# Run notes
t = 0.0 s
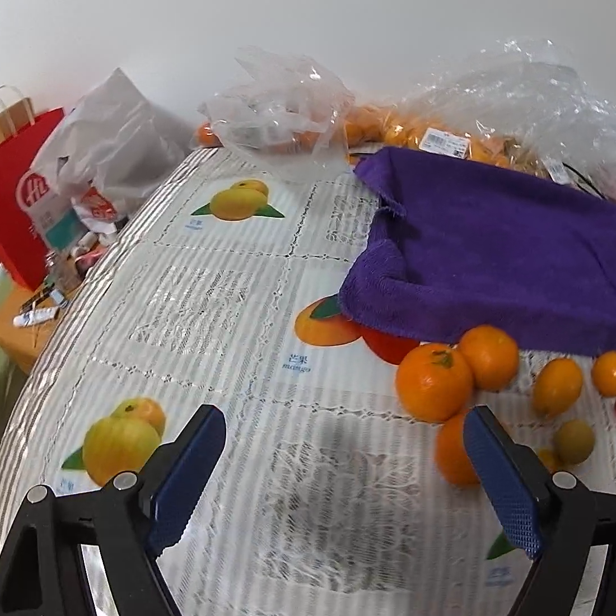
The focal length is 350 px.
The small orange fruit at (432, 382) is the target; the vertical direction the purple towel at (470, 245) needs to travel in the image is down.
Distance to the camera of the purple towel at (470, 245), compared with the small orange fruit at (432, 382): farther.
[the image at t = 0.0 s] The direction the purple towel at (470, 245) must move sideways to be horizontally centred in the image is left.
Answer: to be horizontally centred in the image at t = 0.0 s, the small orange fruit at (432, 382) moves left.
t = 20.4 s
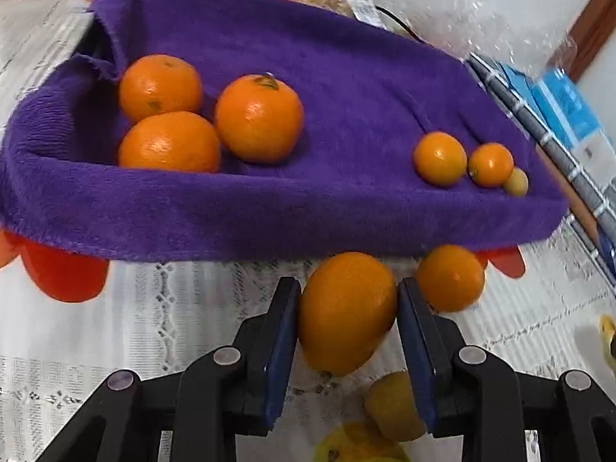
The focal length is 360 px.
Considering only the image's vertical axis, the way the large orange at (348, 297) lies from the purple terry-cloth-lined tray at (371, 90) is down.
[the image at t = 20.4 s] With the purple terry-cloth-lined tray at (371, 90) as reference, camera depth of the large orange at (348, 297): closer.
